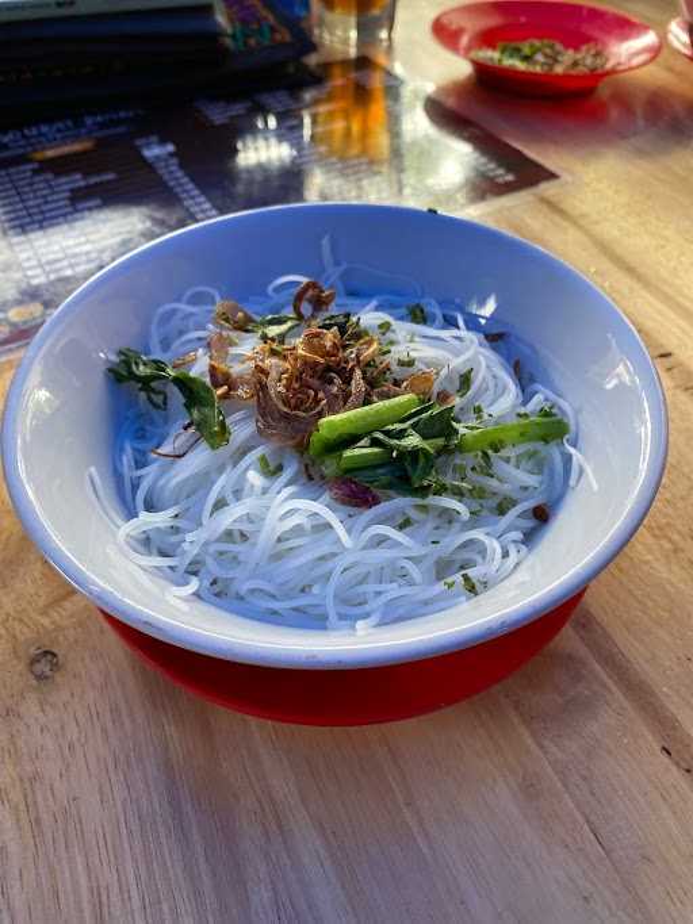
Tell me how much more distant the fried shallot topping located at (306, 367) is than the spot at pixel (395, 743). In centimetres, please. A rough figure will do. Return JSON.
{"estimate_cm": 5}
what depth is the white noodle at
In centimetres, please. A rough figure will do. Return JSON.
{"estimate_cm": 33}
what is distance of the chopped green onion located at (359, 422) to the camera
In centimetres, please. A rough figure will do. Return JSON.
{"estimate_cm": 33}
